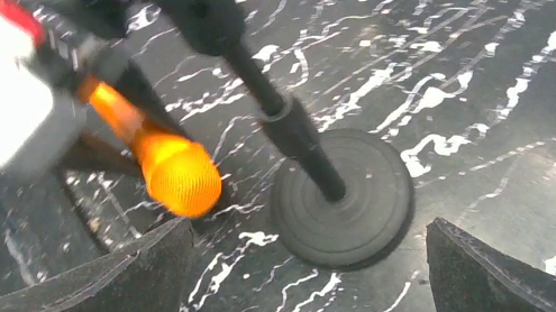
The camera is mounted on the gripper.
Input: lateral delta fingertips to the orange microphone at (182, 177)
(in cm)
Output: left 8.9 cm
Input: lateral delta fingertips to the stand at (342, 194)
(in cm)
Output: right 2.3 cm
Input: Looking at this photo, what's the depth of the stand at (342, 194)? (in cm)
Output: about 31.3 cm
Input: The orange microphone at (182, 177) is how far from the camera? (in cm)
Output: about 30.6 cm
